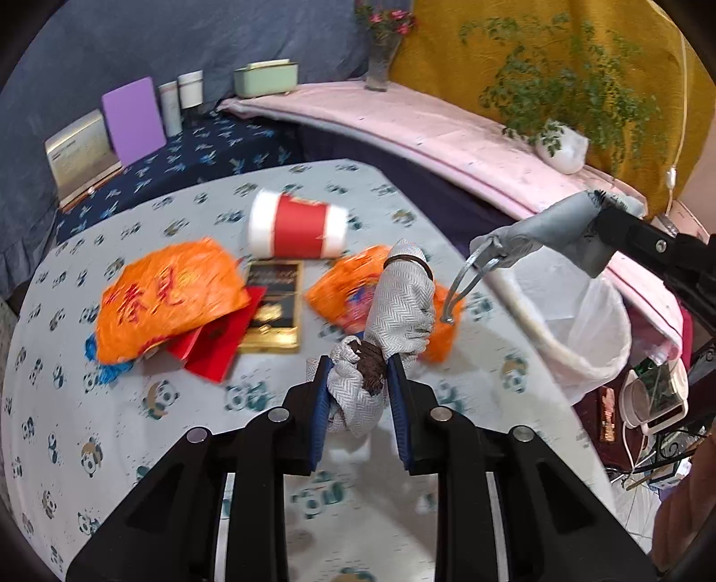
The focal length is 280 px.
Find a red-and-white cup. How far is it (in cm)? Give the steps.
Position in the image: (298, 224)
Endpoints: (246, 222), (346, 235)
Apparent size = √((346 − 246)² + (235 − 222)²) = 101 px
Physical size ≈ 9.2 cm
Distance = focal length × physical size / apparent size = 280 × 9.2 / 101 = 25.5 cm
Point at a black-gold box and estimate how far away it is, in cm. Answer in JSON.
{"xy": [275, 308], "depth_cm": 22.1}
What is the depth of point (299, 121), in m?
0.566
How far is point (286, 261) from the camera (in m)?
0.263
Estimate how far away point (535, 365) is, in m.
0.218
